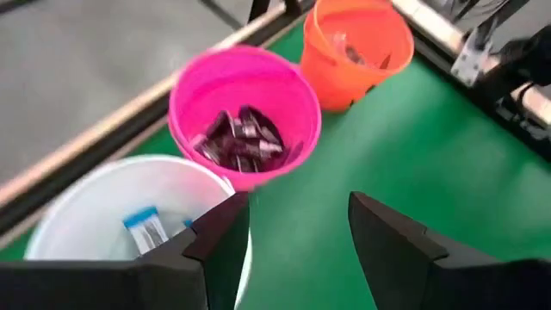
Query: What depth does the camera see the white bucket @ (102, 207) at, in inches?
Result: 8.8
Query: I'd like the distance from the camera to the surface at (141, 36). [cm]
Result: 140.9
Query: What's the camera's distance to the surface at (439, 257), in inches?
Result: 2.3
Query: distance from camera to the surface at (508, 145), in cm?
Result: 52.0
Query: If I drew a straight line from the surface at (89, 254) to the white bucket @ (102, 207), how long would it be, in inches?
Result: 1.7
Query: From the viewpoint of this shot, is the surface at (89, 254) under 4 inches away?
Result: No.
